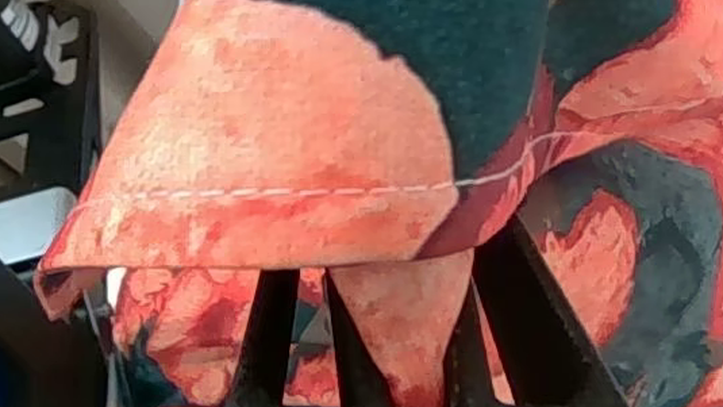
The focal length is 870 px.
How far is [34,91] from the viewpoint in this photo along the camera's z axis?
0.648 m

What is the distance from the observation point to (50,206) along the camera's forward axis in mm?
541

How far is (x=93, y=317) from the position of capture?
52.5 centimetres

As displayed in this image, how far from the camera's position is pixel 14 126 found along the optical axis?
63.4 cm

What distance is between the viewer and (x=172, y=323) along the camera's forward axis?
491 millimetres

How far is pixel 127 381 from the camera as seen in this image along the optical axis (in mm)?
498

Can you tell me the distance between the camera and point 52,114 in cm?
63.5
